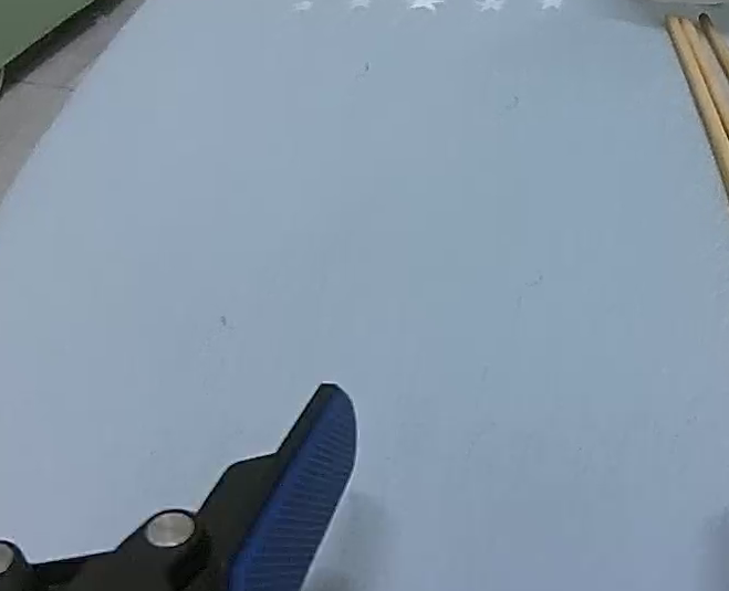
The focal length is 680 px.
<question>How far do you reckon pixel (631, 224) is from pixel (17, 273)?
a) 28.9 cm b) 42.7 cm c) 19.5 cm d) 63.2 cm</question>
<answer>c</answer>
<question>Assess if pixel (532, 404) is at a larger distance from the camera than pixel (243, 333).
a) No b) Yes</question>
<answer>a</answer>
<question>Now find how far pixel (532, 404) is from pixel (579, 211).
a) 13.9 cm b) 9.6 cm c) 6.7 cm d) 4.7 cm</question>
<answer>c</answer>
<question>which one is more distant pixel (17, 273) or pixel (423, 16)
a) pixel (423, 16) b) pixel (17, 273)</question>
<answer>a</answer>
<question>What is the distance between the camera and pixel (579, 211)?
a) 19.0 cm b) 41.1 cm</question>
<answer>a</answer>
<question>In this picture, how far from the camera is pixel (420, 17)?
a) 67.5 cm b) 42.9 cm c) 106.4 cm d) 27.2 cm</question>
<answer>d</answer>
